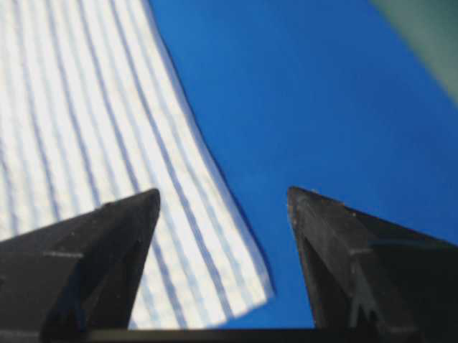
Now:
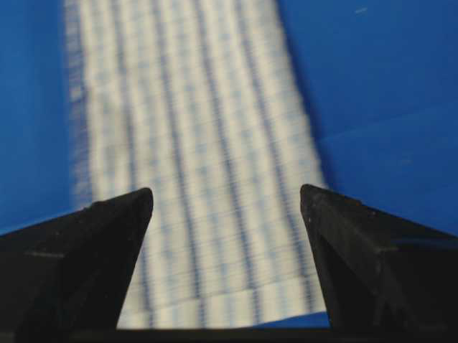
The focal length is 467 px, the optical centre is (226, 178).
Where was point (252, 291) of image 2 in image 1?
out of view
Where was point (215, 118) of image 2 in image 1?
out of view
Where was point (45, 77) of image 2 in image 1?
out of view
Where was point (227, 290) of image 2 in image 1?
out of view
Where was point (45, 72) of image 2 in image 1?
out of view
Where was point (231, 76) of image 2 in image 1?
out of view
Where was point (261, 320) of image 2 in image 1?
out of view
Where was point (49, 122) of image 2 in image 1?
out of view
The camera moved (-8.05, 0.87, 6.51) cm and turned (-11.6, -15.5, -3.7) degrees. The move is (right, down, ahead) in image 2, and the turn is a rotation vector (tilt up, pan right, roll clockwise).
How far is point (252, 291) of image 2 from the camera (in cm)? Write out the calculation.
In image 1: out of view, so can't triangulate
Depth: about 22.1 cm
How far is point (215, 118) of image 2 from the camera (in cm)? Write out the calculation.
In image 1: out of view, so can't triangulate
Depth: about 25.7 cm
